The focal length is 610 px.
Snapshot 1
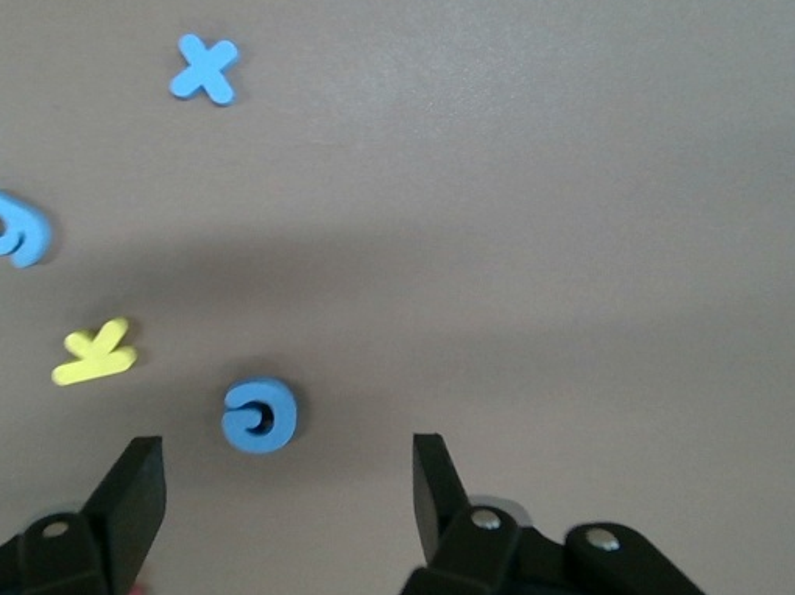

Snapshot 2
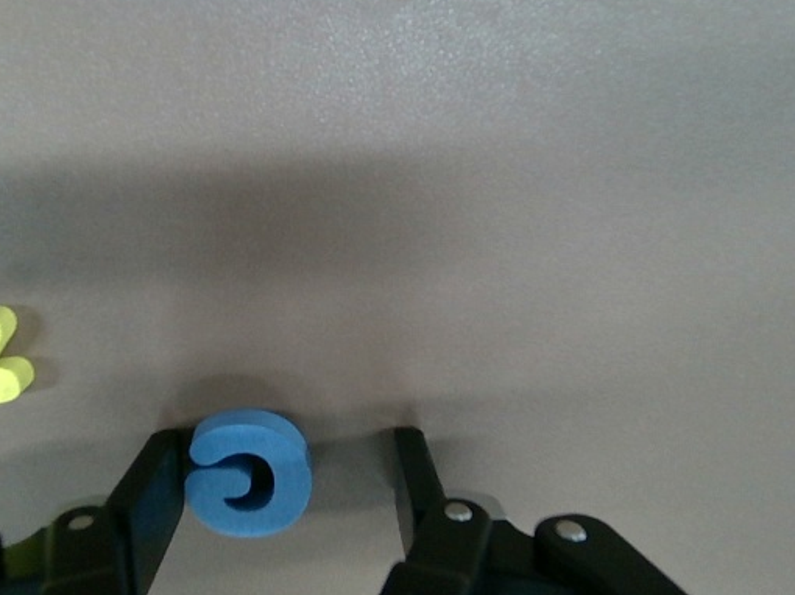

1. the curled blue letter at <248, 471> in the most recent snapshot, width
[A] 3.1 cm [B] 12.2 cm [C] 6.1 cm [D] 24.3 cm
A
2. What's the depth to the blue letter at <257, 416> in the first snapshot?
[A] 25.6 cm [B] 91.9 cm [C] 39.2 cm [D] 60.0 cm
A
